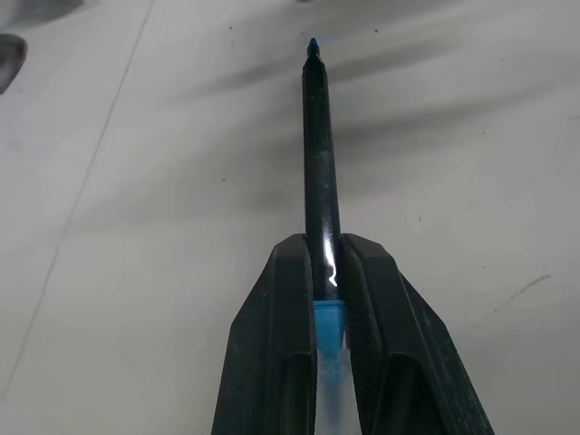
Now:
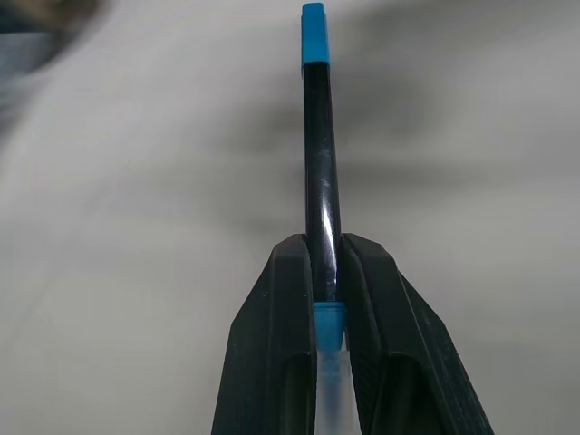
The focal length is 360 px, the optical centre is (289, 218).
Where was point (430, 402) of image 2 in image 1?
on the gripper
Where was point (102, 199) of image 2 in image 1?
[58, 266]
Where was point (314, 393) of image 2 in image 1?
on the gripper
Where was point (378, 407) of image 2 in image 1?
on the gripper
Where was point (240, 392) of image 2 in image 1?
on the gripper
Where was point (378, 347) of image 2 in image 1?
on the gripper
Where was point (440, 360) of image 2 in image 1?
on the gripper
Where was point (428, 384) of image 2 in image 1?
on the gripper
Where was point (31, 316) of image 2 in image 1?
out of view
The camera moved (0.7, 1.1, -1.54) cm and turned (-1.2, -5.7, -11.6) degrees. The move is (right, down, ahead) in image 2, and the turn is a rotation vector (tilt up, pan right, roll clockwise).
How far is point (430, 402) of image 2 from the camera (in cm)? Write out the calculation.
In image 1: it moves with the camera, so can't triangulate
Estimated depth ≈ 5.5 cm
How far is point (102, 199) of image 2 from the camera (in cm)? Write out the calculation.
In image 1: (58, 266)
Lens distortion: small
Corrected for the turn = (58, 266) rotated by (1.2, 5.7, 11.6) degrees = (102, 215)
Shift in y = 215 - 199 = 16 px
Pixels from centre = 215 - 218 = -3 px
Depth = (focal length · move down - pixels from centre · move ahead) / shift = (360 · 1.1 - (-3) · (-1.54)) / 16 = (396 - 4.62) / 16 = 391.38 / 16 = 24.5 cm
